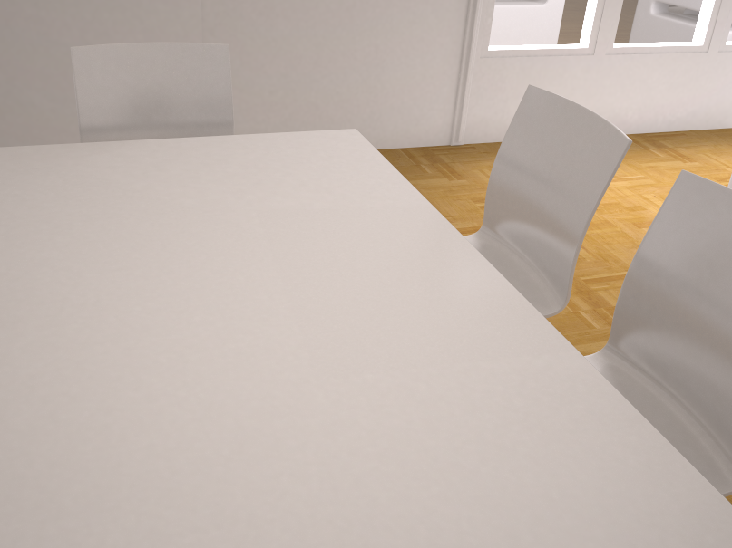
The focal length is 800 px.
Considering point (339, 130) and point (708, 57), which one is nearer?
point (339, 130)

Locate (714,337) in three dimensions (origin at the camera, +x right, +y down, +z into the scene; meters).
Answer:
(0.71, 0.13, 1.67)

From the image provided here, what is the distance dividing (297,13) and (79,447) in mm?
3148

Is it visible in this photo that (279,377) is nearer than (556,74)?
Yes

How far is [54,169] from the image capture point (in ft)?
6.71

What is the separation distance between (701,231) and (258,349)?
3.20 ft

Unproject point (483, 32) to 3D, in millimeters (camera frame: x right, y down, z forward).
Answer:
(630, -1297, 4312)

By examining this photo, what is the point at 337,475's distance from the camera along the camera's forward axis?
115cm

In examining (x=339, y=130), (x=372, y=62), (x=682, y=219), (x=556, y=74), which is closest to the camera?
(x=682, y=219)

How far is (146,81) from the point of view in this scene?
245 centimetres

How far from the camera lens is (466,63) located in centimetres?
434

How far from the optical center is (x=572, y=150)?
7.01ft

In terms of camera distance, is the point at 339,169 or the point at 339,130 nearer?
the point at 339,169

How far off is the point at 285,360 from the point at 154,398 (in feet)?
0.76

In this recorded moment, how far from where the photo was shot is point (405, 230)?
1879mm

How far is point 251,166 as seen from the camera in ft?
7.09

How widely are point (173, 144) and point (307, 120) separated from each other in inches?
78.8

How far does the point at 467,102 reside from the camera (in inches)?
176

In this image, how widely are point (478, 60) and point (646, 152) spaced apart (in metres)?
1.15

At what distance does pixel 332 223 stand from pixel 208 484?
34.7 inches

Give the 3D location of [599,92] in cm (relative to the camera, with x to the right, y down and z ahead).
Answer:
(137, -106, 475)

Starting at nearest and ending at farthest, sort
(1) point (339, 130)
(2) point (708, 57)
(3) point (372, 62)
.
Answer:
(1) point (339, 130), (3) point (372, 62), (2) point (708, 57)

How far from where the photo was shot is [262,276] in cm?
164
